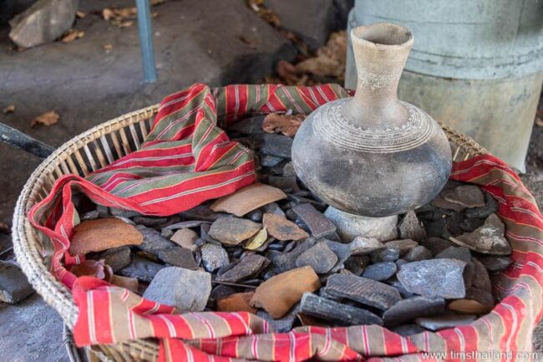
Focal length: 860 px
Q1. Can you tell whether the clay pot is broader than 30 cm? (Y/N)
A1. N.

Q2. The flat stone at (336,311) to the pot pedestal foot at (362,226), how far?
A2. Just about 17.7 cm.

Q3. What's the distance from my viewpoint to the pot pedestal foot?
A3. It's about 109.8 cm away.

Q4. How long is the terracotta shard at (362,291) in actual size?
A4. I'd put the terracotta shard at (362,291) at 8.5 cm.

